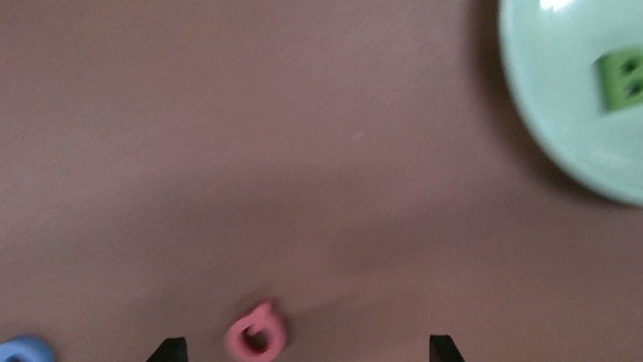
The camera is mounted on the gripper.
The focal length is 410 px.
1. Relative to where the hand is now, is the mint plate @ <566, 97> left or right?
right
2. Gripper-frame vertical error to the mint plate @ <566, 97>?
up: 104 millimeters
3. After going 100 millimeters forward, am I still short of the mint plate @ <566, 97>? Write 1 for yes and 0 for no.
0
